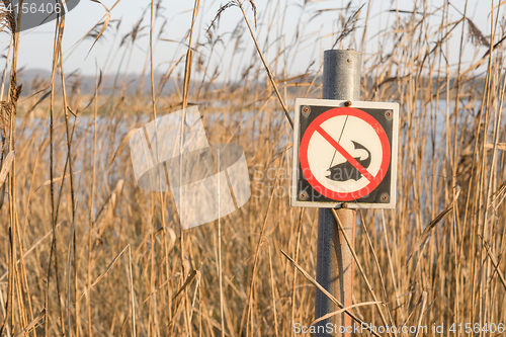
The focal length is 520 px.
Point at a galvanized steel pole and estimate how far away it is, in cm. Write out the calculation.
Pixel: (327, 224)
Endpoints: (331, 335), (343, 52)
Span in pixels = √((343 − 331)² + (335 − 52)²) = 283 px
Real span ≈ 50.0 cm
Distance from the camera = focal length × real span / span in pixels = 520 × 50.0 / 283 = 91.9 cm
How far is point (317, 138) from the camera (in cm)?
90.0
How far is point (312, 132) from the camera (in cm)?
89.9
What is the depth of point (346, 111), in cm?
89.4
